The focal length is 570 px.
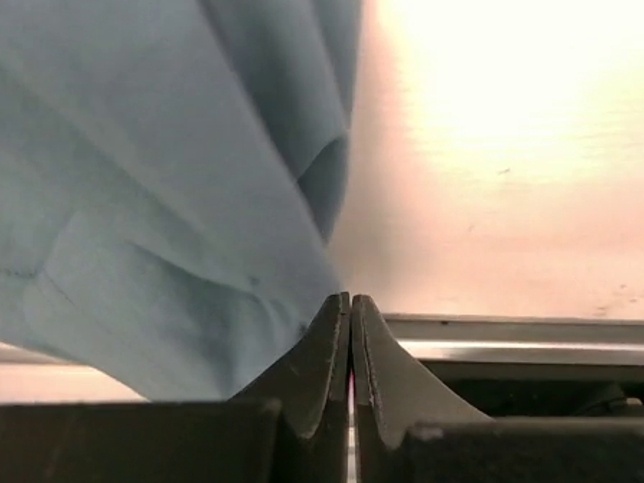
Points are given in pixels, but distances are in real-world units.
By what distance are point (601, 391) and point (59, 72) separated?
0.770 ft

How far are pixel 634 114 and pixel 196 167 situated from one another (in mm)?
152

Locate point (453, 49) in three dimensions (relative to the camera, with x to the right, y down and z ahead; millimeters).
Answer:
(44, -63, 184)

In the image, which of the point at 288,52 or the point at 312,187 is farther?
the point at 312,187

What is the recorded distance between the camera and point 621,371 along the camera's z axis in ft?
0.76

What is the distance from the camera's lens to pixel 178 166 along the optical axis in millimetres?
191

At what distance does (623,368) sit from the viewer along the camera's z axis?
0.23 metres

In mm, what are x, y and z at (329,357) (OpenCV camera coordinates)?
(1, 20, 99)

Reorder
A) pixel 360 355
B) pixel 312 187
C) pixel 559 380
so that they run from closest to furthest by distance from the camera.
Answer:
pixel 360 355 → pixel 312 187 → pixel 559 380

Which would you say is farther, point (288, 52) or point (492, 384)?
point (492, 384)

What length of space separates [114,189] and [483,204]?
133 mm

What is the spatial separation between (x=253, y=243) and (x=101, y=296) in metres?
0.06

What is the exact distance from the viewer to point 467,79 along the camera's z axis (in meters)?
0.19

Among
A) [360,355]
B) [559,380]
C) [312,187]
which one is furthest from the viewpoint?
[559,380]

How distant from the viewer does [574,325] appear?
22.8 cm

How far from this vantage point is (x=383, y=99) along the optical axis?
0.633 feet

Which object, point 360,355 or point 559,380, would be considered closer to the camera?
point 360,355

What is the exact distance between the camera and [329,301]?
0.455 ft

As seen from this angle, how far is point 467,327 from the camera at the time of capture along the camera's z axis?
0.23 m

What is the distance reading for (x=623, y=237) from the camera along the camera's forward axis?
0.688 ft

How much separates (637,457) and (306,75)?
0.537ft

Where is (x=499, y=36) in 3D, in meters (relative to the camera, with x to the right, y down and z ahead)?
(0.058, -0.067, 0.182)

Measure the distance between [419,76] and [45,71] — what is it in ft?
0.39
